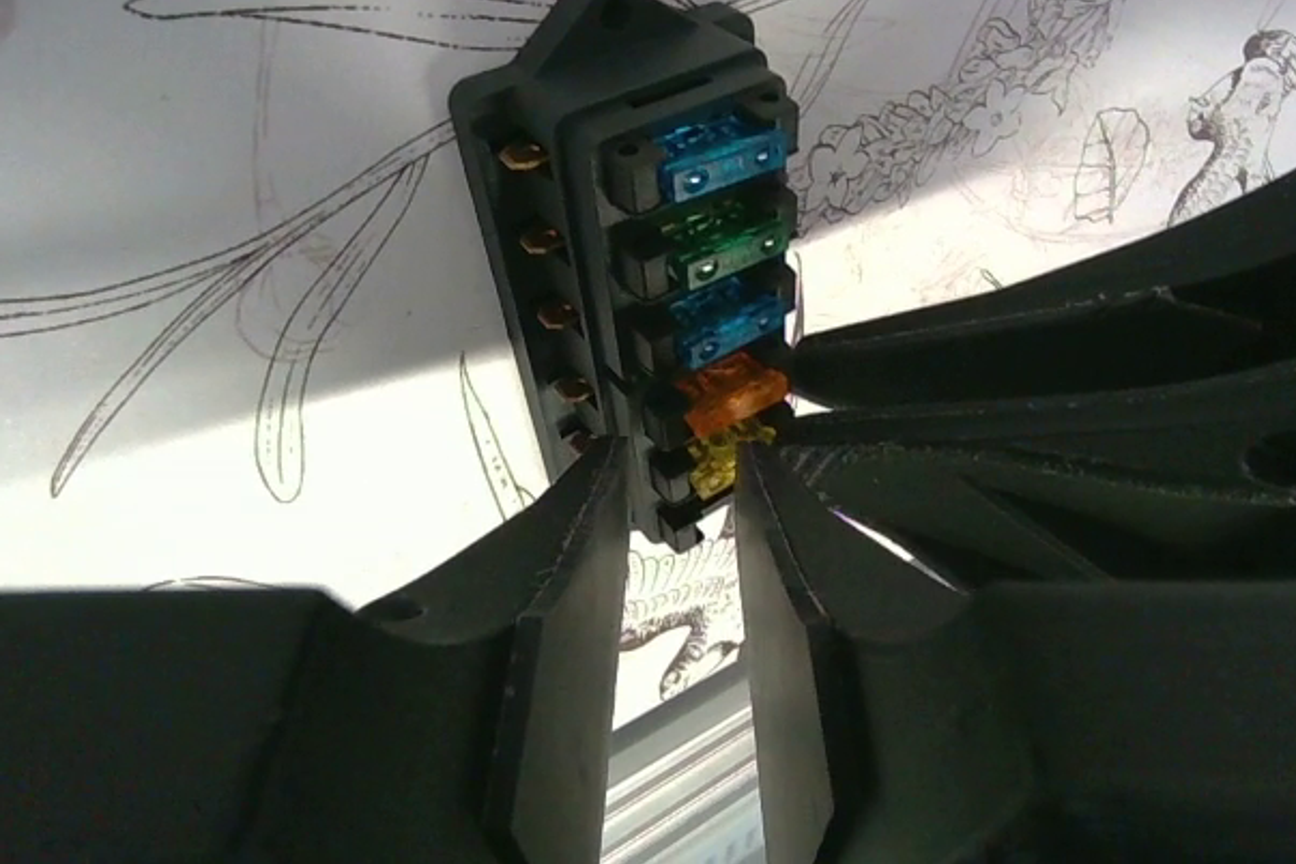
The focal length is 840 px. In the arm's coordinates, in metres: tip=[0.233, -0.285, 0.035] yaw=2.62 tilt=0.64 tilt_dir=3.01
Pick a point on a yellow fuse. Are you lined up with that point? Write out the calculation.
Yellow fuse: pixel (714, 473)
Spot straight below the gripper: (653, 454)
Gap right in the picture ≈ 0.010 m
Gap up in the picture ≈ -0.005 m
Picture right, in the arm's axes = (cos(yaw), sin(yaw)) = (cos(2.62), sin(2.62)) = (-0.867, 0.498)
Picture up, in the arm's axes = (-sin(yaw), cos(yaw)) = (-0.498, -0.867)
Move = gap right · picture right + gap up · picture up = 0.010 · (-0.867, 0.498) + (-0.005) · (-0.498, -0.867) = (-0.006, 0.009) m
New position = tip + move = (0.233, -0.285) + (-0.006, 0.009) = (0.227, -0.276) m
Length of the move = √((-0.006)² + 0.009²) = 0.011 m
Lined up (within 0.02 m)? 0.011 < 0.02, so yes
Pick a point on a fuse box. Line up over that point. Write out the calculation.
Fuse box: pixel (628, 147)
Spot straight below the gripper: (653, 454)
Gap right in the picture ≈ -0.001 m
Gap up in the picture ≈ 0.058 m
Picture right, in the arm's axes = (cos(yaw), sin(yaw)) = (cos(2.62), sin(2.62)) = (-0.867, 0.498)
Picture up, in the arm's axes = (-sin(yaw), cos(yaw)) = (-0.498, -0.867)
Move = gap right · picture right + gap up · picture up = -0.001 · (-0.867, 0.498) + 0.058 · (-0.498, -0.867) = (-0.028, -0.051) m
New position = tip + move = (0.233, -0.285) + (-0.028, -0.051) = (0.205, -0.336) m
Length of the move = √((-0.028)² + (-0.051)²) = 0.058 m
Already lined up (within 0.02 m)? 0.058 ≥ 0.02, so no
